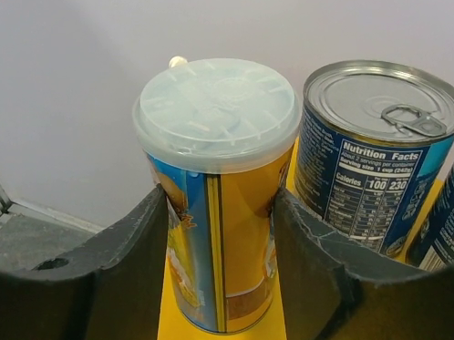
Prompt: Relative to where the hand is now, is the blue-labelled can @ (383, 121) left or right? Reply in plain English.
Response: I'd say right.

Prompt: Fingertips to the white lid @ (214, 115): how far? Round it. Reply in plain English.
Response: 4 centimetres away.

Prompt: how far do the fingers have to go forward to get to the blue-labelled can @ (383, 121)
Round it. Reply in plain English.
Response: About 5 centimetres along the axis.

